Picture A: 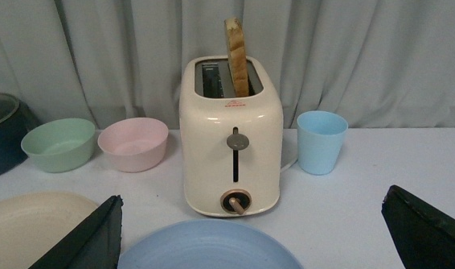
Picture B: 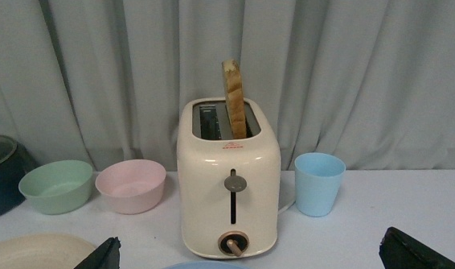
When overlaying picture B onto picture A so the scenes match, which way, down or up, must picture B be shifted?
up

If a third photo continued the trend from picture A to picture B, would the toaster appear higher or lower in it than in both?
lower

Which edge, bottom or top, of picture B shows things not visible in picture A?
top

